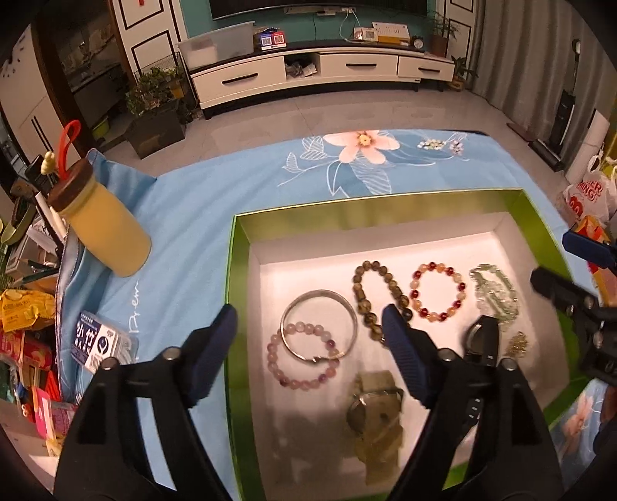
Could you check which is nearer to the camera, the point at (331, 278) or the black watch at (482, 343)?
The black watch at (482, 343).
Tell me the distance from the camera to the point at (297, 120). Measure in cm. Roughly is fine. Spell it out.
One hundred twenty-six centimetres.
Which one is less deep in the scene, the pale watch at (376, 412) or the point at (233, 137)?
The pale watch at (376, 412).
Depth reading at the point at (399, 377), in cm? Roughly is fine. Spell it out.
Fifteen centimetres.
nearer the camera? the blue flowered cloth at (216, 200) or the point at (373, 441)
The point at (373, 441).
What depth would a depth sensor at the camera report for the green box at (370, 210), in cm? Roughly is fine. Spell it out.
Seventeen centimetres.
What's the distance from my viewpoint to the point at (243, 208), in cm? Roughly is fine. Spell it out.
Twenty-six centimetres.
